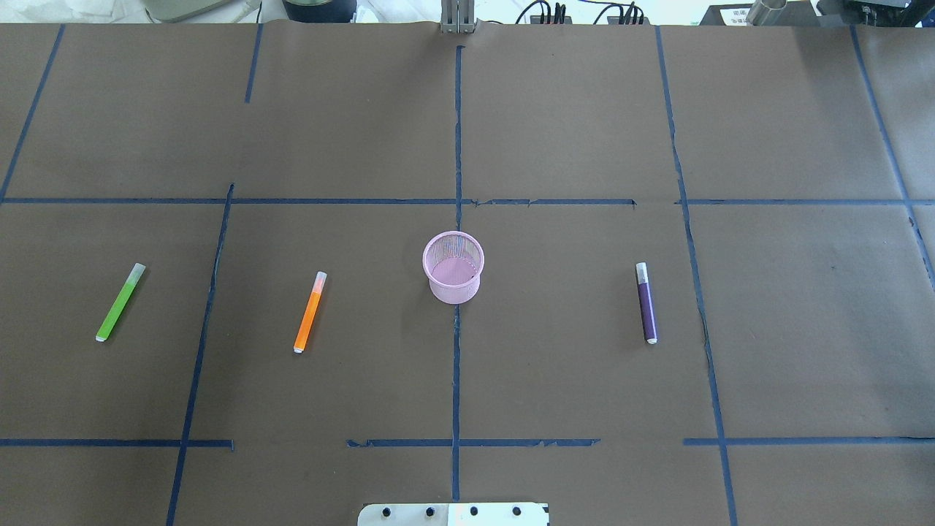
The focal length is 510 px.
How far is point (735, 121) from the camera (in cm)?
96.4
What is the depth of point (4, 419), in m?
0.76
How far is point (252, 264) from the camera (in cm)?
85.5
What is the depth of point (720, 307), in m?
0.83
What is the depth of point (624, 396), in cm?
78.5
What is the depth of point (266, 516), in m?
0.72
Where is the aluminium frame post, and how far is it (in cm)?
(457, 16), 99.0 cm
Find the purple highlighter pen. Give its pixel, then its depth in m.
(647, 310), 0.825 m
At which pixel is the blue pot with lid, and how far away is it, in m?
(308, 11), 1.099 m
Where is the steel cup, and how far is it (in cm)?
(760, 14), 107.9 cm
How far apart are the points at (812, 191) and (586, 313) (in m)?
0.48
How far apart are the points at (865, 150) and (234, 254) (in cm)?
114.4
